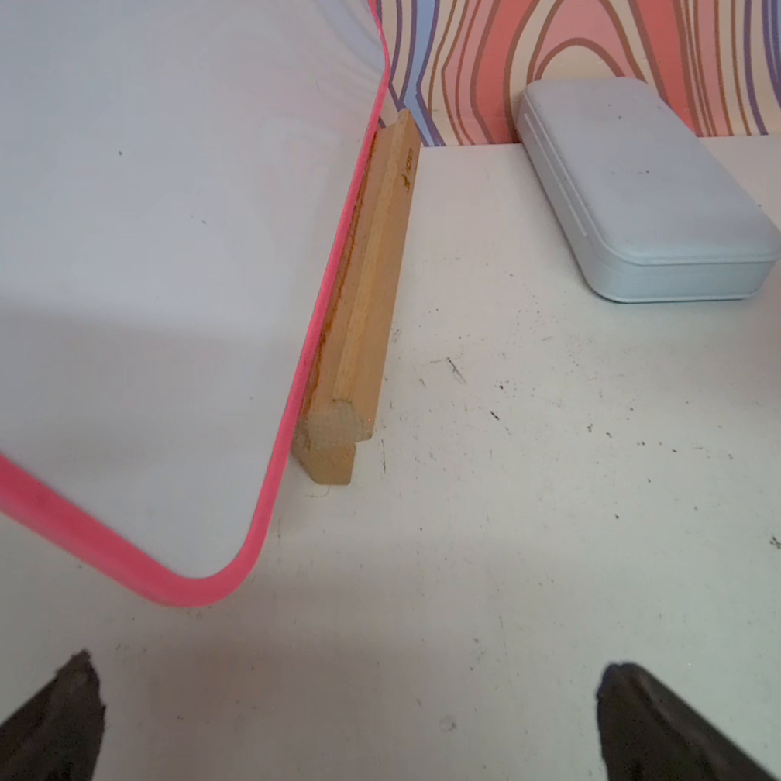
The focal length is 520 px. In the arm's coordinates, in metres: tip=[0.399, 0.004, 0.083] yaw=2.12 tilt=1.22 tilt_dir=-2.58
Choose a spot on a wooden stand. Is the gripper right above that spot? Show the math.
Wooden stand: pixel (338, 414)
Spot straight below the gripper: (359, 773)
Gap right in the image ≈ -0.004 m
Gap up in the image ≈ 0.078 m
Image right, in the arm's axes = (cos(yaw), sin(yaw)) = (cos(2.12), sin(2.12)) = (-0.522, 0.853)
Image up, in the arm's axes = (-sin(yaw), cos(yaw)) = (-0.853, -0.522)
Move = gap right · image right + gap up · image up = -0.004 · (-0.522, 0.853) + 0.078 · (-0.853, -0.522) = (-0.064, -0.044) m
Goal = tip + move = (0.399, 0.004) + (-0.064, -0.044) = (0.335, -0.040) m
Length of the move = √((-0.064)² + (-0.044)²) = 0.078 m
Lined up (within 0.02 m)? 0.078 ≥ 0.02, so no
